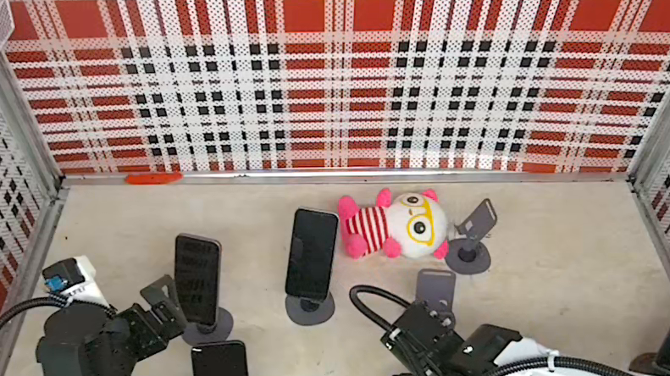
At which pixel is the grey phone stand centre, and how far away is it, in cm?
(435, 285), 96.1 cm
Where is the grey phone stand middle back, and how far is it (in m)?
(301, 310), 1.038 m
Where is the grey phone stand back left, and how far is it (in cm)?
(221, 332), 101.3 cm
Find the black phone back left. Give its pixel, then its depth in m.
(198, 259), 0.924 m
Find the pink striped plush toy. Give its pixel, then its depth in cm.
(414, 224), 105.8 cm
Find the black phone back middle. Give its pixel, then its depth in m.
(313, 239), 0.946 m
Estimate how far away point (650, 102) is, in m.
1.145
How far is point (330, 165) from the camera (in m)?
1.284
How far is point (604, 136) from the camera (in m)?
1.202
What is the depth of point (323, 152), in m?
1.265
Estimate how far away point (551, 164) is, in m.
1.263
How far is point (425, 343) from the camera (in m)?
0.691
